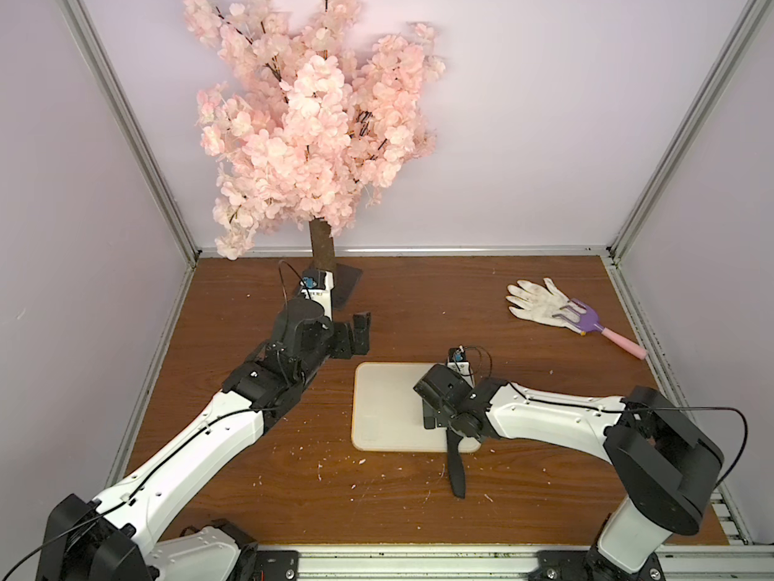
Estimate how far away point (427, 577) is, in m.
0.76
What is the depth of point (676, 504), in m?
0.44
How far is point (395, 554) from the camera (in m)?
0.78
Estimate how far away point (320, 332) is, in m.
0.61
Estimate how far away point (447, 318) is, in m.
1.10
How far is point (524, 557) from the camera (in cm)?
78.1
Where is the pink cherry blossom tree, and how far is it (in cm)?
(302, 158), 65.9 cm
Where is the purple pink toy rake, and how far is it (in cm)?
(589, 323), 106.5 cm
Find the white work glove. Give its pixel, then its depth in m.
(529, 300), 1.123 m
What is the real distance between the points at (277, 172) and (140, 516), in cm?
47.0
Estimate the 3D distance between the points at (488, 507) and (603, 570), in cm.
21.4
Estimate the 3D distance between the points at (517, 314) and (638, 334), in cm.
28.8
